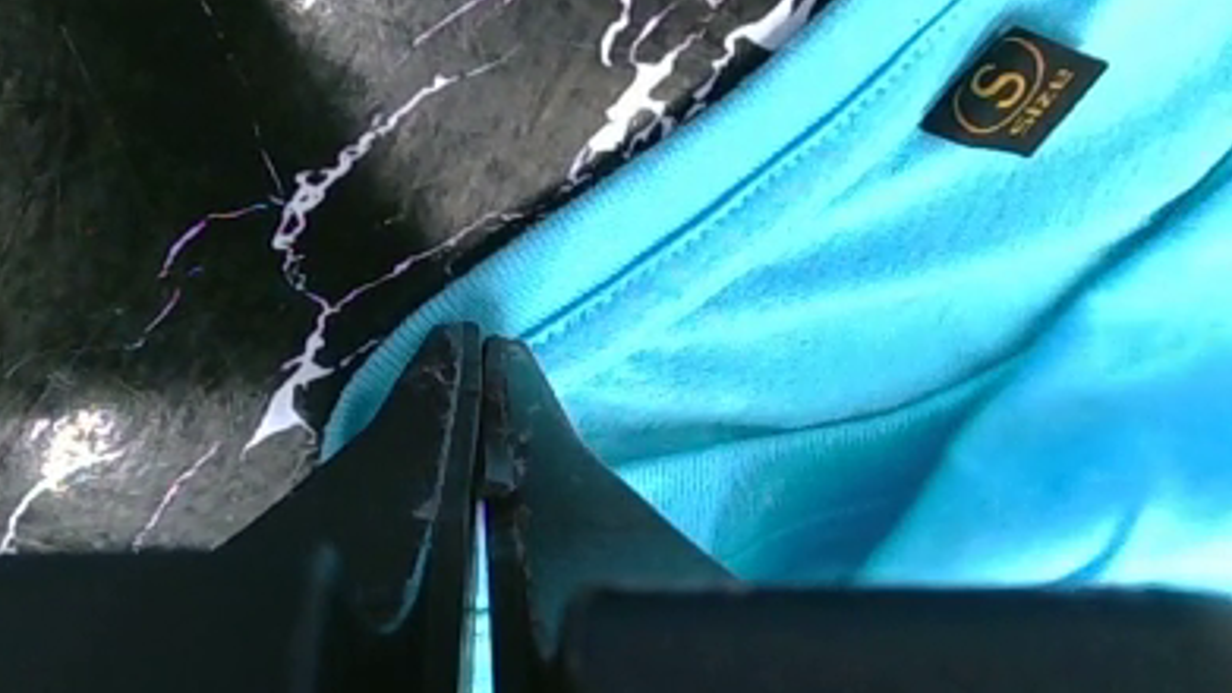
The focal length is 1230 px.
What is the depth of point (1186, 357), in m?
0.191
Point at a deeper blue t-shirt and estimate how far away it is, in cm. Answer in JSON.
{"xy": [1183, 344], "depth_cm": 19.0}
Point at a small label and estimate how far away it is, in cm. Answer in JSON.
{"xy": [1022, 83], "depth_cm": 15.6}
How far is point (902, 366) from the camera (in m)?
0.174
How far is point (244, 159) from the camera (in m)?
0.133
